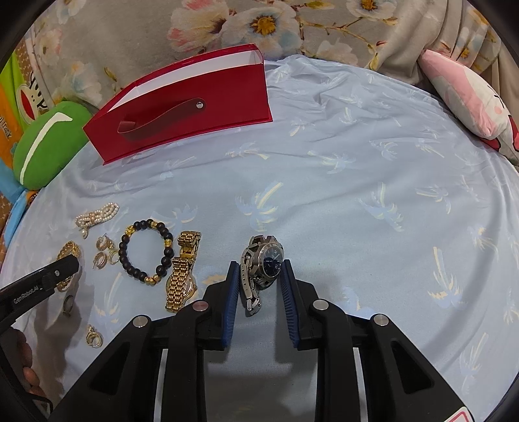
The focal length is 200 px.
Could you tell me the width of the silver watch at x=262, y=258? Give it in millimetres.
22
